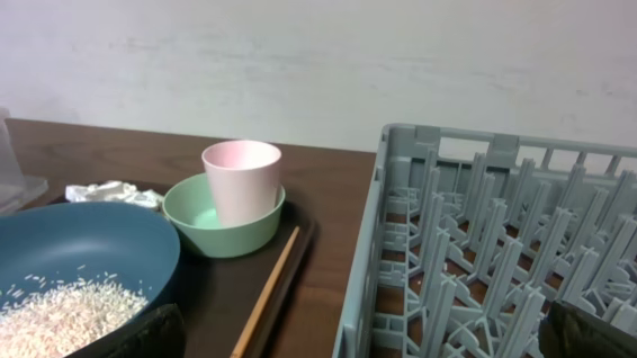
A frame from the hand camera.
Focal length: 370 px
If every pixel's y were replaced by height minus y, which side would the mint-green bowl at (216, 241) land on, right or left?
A. right
B. left
B

Tapping the mint-green bowl at (216, 241) on its left edge sends it which way, away from the centre or toward the centre of the image?
A. toward the centre
B. away from the centre
A

Nudging the rice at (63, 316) so it sits further from the image's vertical centre line means moving it which way, right or left?
A. left
B. right
A

If you covered the right half of this photo with your hand, would most of the rice still be visible?
A. no
B. yes
B

